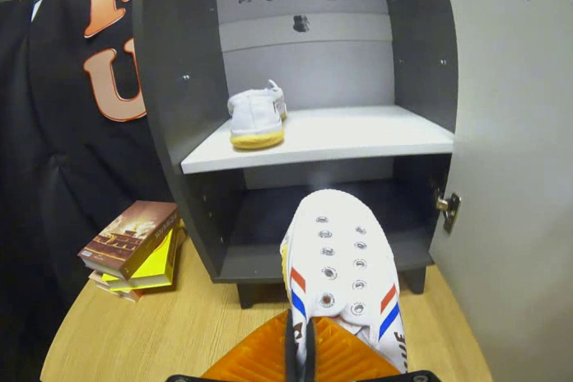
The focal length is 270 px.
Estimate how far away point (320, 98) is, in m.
0.494
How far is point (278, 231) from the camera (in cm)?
46.4
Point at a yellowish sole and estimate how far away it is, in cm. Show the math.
Position in the image: (248, 142)
Edge pixels: (232, 144), (283, 137)
Span in pixels = √((283 - 232)² + (144 - 137)²) = 51 px
Real span ≈ 6.0 cm
Depth = focal length × real span / span in pixels = 270 × 6.0 / 51 = 31.8 cm
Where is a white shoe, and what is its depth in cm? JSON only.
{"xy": [255, 107], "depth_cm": 27.9}
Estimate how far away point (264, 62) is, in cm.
44.7
